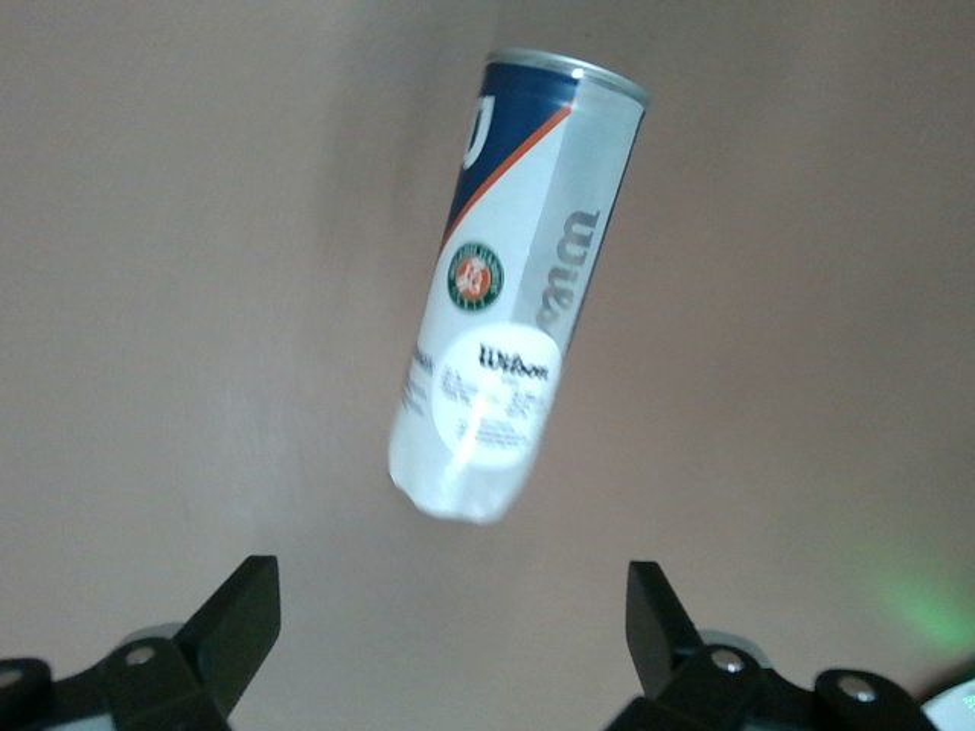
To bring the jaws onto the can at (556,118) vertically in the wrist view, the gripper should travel sixteen centimetres up.
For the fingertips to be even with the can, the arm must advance nine centimetres.
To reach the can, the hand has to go right.
